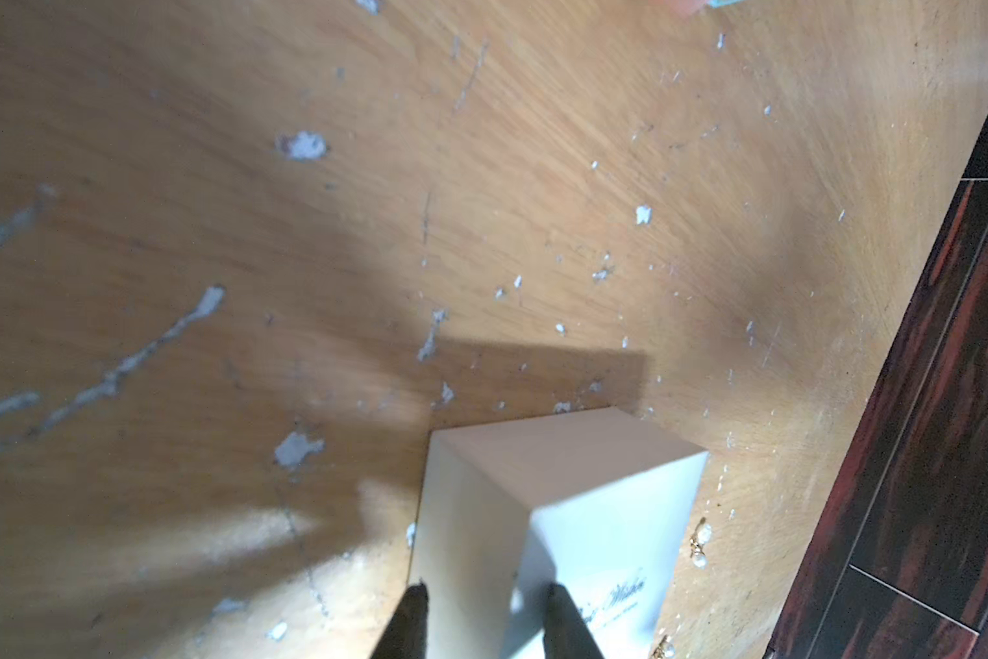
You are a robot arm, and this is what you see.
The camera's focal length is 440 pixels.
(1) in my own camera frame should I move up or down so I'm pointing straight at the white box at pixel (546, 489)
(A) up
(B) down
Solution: A
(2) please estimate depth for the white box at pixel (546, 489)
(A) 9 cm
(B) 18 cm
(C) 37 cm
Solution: A
